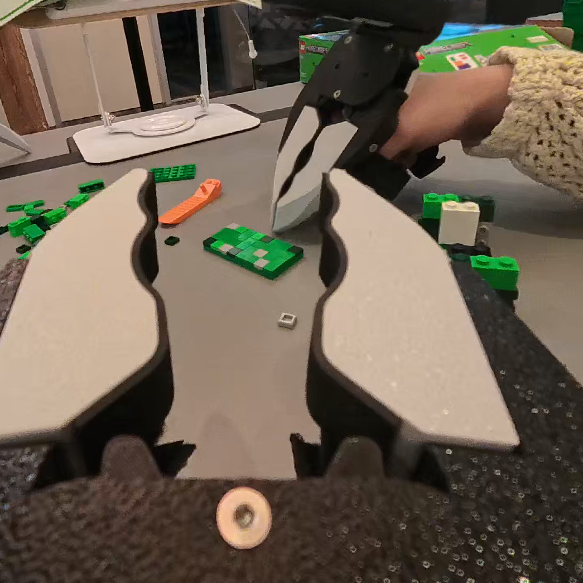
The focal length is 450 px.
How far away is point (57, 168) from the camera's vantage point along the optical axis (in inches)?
18.33

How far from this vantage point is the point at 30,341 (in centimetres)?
7.2

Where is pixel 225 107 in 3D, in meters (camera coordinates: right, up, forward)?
(-0.100, 0.273, 0.615)

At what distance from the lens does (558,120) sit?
0.283m

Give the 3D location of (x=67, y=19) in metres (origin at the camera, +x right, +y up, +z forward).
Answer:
(-0.247, 0.299, 0.421)

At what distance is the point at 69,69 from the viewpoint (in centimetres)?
318.4

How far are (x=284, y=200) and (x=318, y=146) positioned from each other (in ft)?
0.143

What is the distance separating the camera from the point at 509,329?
0.085 m

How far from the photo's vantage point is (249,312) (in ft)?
0.847

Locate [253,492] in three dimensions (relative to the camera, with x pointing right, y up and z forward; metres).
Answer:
(-0.005, -0.022, 0.057)

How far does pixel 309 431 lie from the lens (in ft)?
0.654

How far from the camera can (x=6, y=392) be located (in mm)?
66

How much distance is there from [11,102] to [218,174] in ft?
7.639

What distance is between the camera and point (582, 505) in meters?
0.065
